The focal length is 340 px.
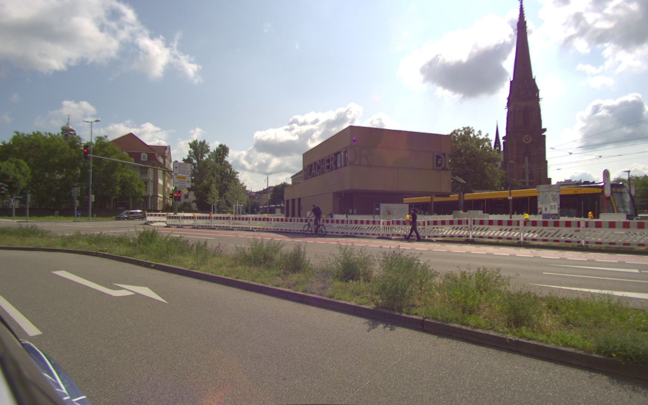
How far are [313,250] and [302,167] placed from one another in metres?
24.2

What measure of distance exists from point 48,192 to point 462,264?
9225 cm

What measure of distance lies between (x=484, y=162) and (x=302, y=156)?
55508 mm

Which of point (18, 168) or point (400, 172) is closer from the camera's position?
point (400, 172)

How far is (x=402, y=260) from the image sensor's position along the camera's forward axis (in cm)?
1043

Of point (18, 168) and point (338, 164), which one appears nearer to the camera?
point (338, 164)

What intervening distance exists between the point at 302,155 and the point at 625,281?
105 feet

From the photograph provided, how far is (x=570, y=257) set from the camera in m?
10.8

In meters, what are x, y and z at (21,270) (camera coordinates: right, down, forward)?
(-7.47, 1.69, 8.45)

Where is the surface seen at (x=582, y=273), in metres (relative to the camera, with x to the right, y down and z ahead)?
(6.27, 1.66, 8.03)

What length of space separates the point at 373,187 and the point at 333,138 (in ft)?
18.7

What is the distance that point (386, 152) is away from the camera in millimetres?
25787

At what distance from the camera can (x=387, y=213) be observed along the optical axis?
26.5 meters

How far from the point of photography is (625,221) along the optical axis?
1216cm

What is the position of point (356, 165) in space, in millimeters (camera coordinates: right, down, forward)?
(2817, -2596, 24933)

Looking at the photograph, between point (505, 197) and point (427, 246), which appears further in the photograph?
point (505, 197)

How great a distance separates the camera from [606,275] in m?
7.63

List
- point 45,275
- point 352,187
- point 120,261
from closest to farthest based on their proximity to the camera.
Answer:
point 45,275
point 120,261
point 352,187

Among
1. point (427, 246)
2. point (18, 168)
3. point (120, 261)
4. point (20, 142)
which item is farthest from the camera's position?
point (20, 142)

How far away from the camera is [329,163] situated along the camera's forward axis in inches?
1129

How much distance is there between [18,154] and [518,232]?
92387mm

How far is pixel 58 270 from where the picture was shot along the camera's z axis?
8382 mm

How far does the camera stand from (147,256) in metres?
10.0
